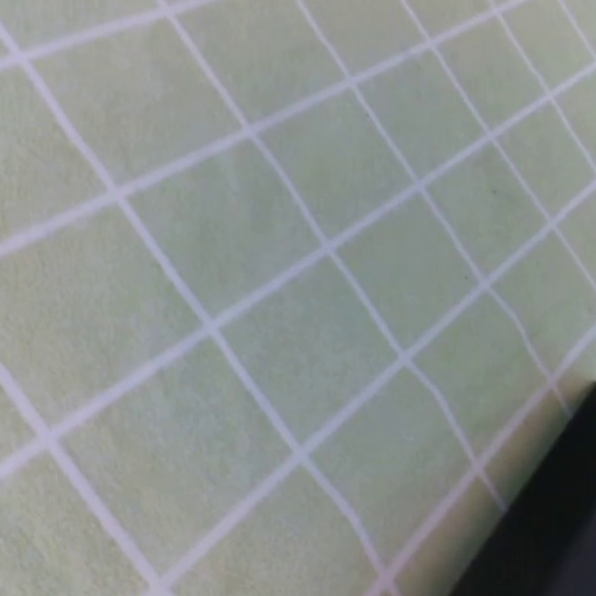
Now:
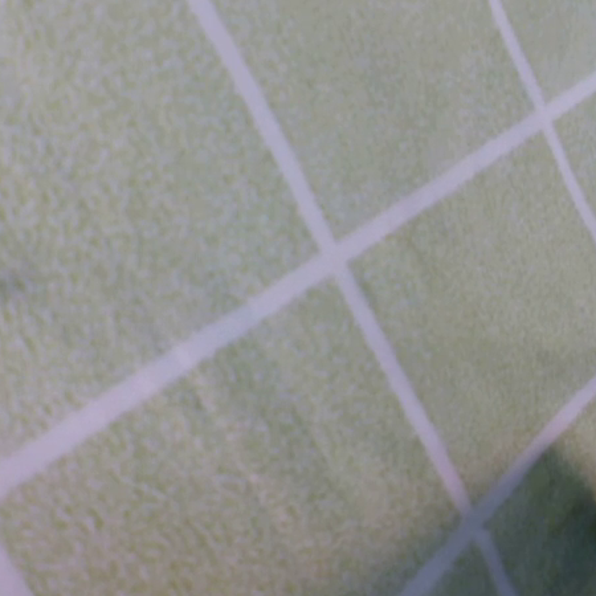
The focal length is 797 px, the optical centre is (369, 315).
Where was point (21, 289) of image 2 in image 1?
out of view
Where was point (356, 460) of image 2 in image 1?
[67, 555]
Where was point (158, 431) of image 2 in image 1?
out of view
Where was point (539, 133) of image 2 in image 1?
[206, 340]
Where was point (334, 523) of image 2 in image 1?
[51, 593]
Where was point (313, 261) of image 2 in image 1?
[33, 443]
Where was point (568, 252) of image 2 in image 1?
[234, 409]
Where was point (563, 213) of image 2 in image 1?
[228, 386]
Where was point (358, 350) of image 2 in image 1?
[67, 491]
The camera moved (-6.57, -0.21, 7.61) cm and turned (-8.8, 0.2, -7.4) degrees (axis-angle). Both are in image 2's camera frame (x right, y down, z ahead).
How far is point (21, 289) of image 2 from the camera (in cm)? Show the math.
In image 1: out of view, so can't triangulate
Estimated depth ≈ 7.5 cm
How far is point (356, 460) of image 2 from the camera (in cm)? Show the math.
In image 1: (67, 555)
Lens distortion: small
Without the rotation = (67, 555) rotated by (8.8, -0.2, 7.4) degrees = (53, 388)
Shift in x = 53 - 356 = -303 px
Pixels from centre = 53 - 369 = -316 px
Depth = (focal length * move right - pixels from centre * move ahead) / shift = (797 * (-6.57) - (-316) * 7.61) / (-303) = (-5236.29 - (-2404.76)) / (-303) = -2831.53 / (-303) = 9.3 cm
